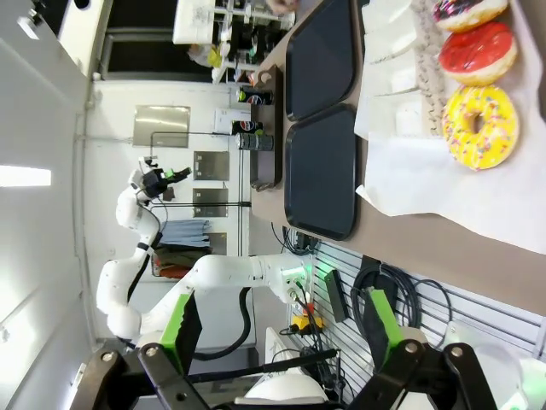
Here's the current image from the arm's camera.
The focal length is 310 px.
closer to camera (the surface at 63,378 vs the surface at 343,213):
the surface at 343,213
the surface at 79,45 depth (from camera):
3.17m
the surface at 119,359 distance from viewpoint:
0.09m
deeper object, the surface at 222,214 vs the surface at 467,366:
the surface at 222,214
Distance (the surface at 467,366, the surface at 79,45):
4.70m
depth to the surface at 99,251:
3.74m
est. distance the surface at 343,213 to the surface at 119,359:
0.53m
